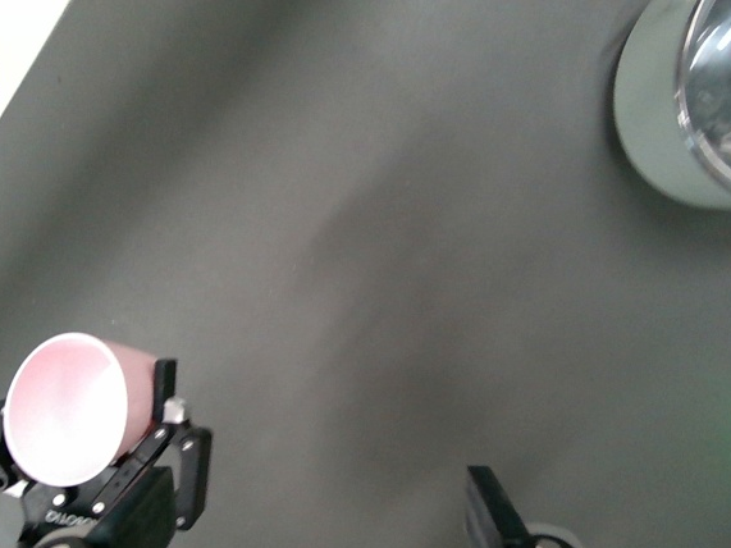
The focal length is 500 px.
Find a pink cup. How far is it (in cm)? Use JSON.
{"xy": [68, 410], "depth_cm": 28.7}
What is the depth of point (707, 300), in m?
0.570
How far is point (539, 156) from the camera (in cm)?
54.3
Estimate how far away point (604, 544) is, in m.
0.663
